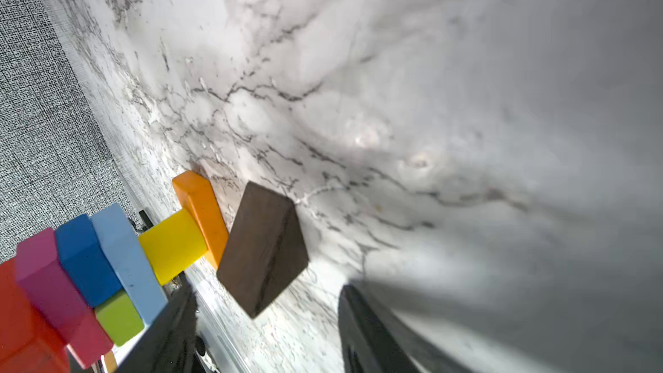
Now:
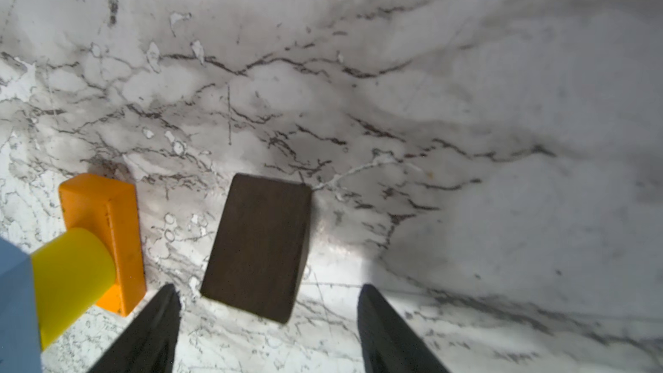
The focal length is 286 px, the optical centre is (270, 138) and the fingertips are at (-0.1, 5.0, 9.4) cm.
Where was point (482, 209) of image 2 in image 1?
[444, 259]
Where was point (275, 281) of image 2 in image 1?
[253, 281]
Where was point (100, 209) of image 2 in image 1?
[187, 199]
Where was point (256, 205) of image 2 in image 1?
[254, 212]
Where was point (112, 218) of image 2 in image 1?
[194, 206]
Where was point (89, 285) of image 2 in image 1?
[186, 250]
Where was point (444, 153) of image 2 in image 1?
[384, 185]
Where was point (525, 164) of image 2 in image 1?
[480, 214]
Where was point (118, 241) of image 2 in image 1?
[202, 222]
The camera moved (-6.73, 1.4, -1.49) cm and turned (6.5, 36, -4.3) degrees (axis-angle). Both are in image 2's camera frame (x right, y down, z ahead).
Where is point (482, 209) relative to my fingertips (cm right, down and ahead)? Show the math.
In image 1: (444, 259)
Lens distortion: small
Corrected for the turn = (444, 259) rotated by (-6.5, -36, 4.3) degrees = (240, 285)
Disparity in x = 240 - 482 = -242 px
Pixels from centre = 240 - 270 = -30 px
Depth = (focal length * move right - pixels from centre * move ahead) / disparity = (286 * (-6.73) - (-30) * (-1.49)) / (-242) = (-1924.78 - 44.7) / (-242) = -1969.48 / (-242) = 8.1 cm
Right of the camera = (x - centre x) * depth / focal length = (482 - 270) * 8.1 / 286 = 6.0 cm
Down from the camera = (y - centre y) * depth / focal length = (209 - 138) * 8.1 / 286 = 2.0 cm
From the fingertips = (right, down, depth) - fingertips = (6.0, 2.0, 8.1) - (-0.1, 5.0, 9.4) = (6.1, -3.0, -1.3) cm
Between the fingers? no
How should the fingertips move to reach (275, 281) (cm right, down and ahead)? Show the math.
In image 1: (253, 281)
Lens distortion: small
Corrected for the turn = (253, 281) rotated by (-6.5, -36, 4.3) degrees = (4, 370)
Disparity in x = 4 - 275 = -271 px
Pixels from centre = 4 - 270 = -266 px
Depth = (focal length * move right - pixels from centre * move ahead) / disparity = (286 * (-6.73) - (-266) * (-1.49)) / (-271) = (-1924.78 - 396.34) / (-271) = -2321.12 / (-271) = 8.6 cm
Right of the camera ≈ 0.2 cm
Down from the camera ≈ 4.0 cm
From the fingertips = (right, down, depth) - fingertips = (0.2, 4.0, 8.6) - (-0.1, 5.0, 9.4) = (0.3, -1.0, -0.8) cm
Between the fingers? maybe
